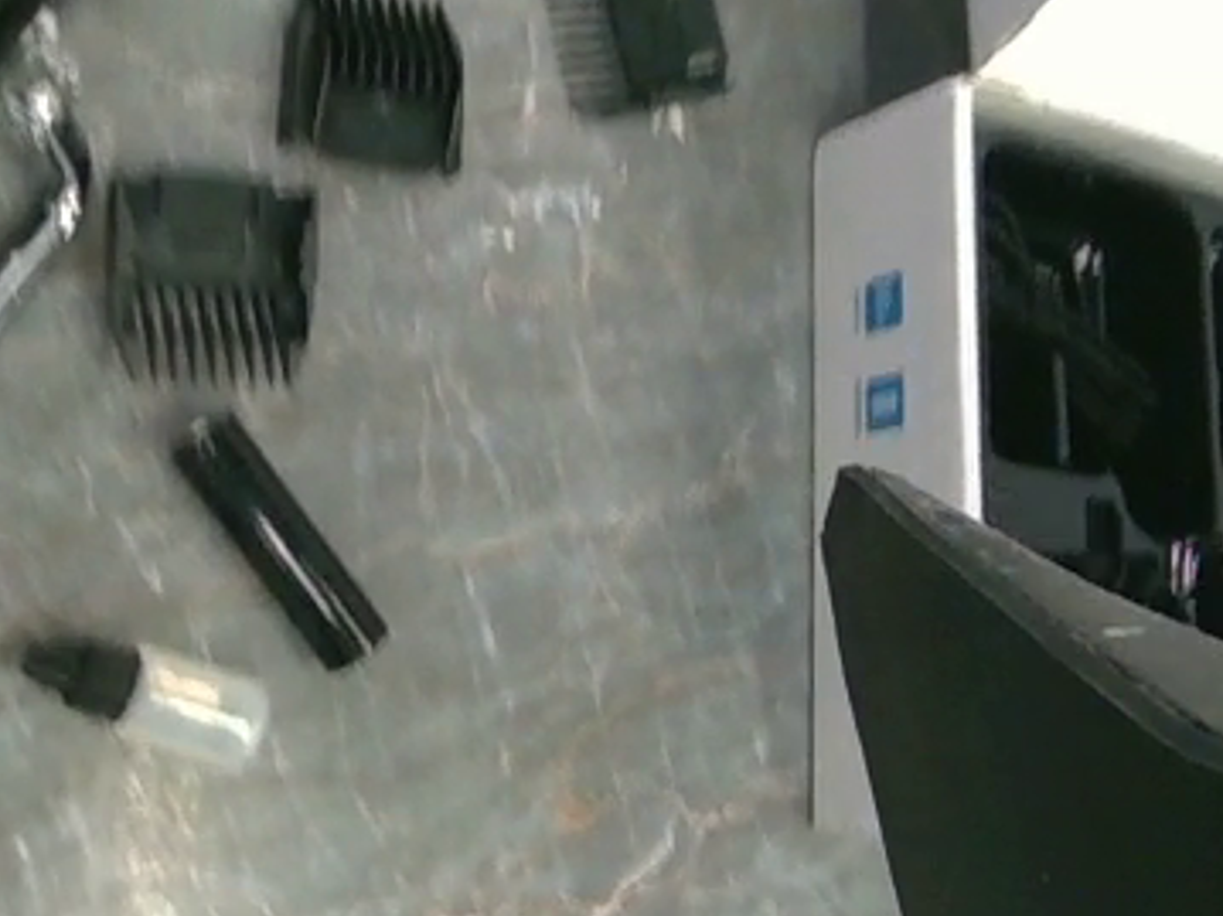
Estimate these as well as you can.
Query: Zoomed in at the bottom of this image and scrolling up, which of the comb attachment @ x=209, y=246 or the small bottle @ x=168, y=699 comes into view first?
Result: the small bottle
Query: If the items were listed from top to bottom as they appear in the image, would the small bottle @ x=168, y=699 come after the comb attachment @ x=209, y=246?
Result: yes
